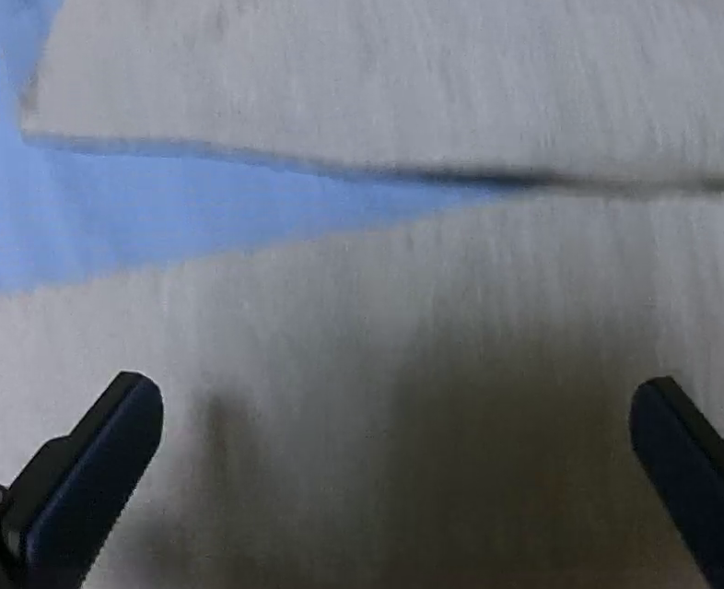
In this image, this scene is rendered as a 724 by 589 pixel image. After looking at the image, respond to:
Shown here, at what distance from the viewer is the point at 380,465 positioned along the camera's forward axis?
0.462ft

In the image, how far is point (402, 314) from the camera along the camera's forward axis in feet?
0.494

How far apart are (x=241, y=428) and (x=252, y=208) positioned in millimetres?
64

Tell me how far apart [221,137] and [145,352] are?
0.234 ft

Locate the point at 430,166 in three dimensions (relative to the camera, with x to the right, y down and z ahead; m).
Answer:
(0.020, -0.038, 0.165)

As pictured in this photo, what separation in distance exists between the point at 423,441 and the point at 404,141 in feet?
0.291

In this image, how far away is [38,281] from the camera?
0.526 ft

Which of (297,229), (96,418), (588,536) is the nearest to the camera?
(96,418)

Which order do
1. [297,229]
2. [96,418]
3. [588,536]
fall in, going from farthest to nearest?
[297,229], [588,536], [96,418]

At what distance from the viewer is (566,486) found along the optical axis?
0.137 m

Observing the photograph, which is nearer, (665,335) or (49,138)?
(665,335)

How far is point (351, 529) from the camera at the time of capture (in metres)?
0.137

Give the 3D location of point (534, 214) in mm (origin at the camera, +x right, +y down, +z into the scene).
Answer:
(50, -23, 158)

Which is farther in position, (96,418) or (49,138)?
(49,138)

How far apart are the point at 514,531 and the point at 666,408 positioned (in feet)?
0.201

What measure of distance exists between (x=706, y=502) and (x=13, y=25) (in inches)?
10.92

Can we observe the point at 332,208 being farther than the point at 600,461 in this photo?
Yes

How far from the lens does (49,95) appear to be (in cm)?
17.9

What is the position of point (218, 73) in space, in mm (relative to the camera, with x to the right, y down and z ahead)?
(-50, -74, 177)

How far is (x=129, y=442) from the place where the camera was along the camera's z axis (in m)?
0.101

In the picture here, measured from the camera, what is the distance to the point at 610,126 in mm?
162

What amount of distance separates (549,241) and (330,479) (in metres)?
0.089

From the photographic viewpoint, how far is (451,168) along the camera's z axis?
6.48 inches
